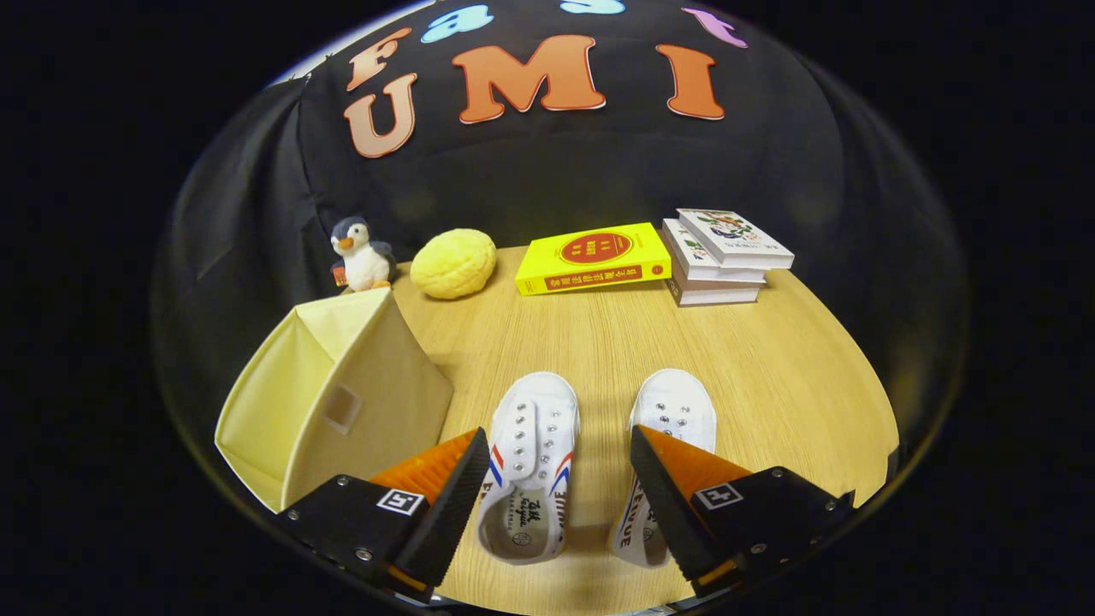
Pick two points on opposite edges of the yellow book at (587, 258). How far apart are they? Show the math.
True size ≈ 25.9 cm
Opposite edges: (519, 267), (667, 249)
Size in pixels = sqrt((667 - 519)^2 + (267 - 249)^2) = 149 px
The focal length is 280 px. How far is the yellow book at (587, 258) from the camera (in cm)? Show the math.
Distance = focal length * true size / size in pixels = 280 * 25.9 / 149 = 48.7 cm
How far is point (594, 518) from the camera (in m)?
0.18
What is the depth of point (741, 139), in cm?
45.3
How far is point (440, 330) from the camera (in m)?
0.43
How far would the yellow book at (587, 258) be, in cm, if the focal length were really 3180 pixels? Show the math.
Distance = focal length * true size / size in pixels = 3180 * 25.9 / 149 = 552.8 cm
